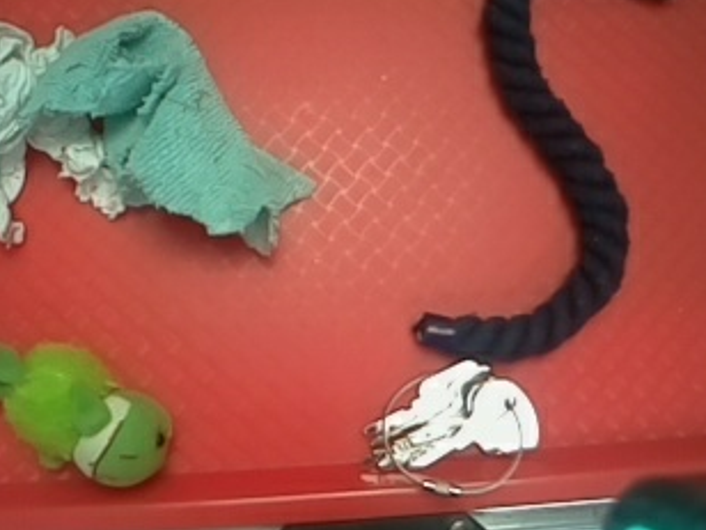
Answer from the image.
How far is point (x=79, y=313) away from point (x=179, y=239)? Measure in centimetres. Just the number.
4.7

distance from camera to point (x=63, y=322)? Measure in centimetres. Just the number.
27.9

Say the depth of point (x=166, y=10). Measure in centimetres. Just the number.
29.6

